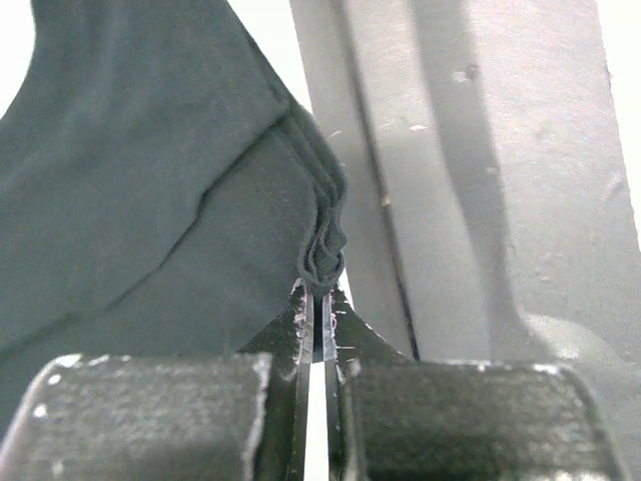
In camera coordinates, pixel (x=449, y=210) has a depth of 20.8cm.
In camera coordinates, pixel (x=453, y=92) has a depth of 20.0cm.
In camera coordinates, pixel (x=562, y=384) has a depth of 3.3cm.
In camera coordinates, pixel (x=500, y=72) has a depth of 19.3cm.
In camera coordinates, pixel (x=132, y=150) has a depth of 22.7cm.
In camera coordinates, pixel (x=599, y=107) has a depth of 18.5cm.
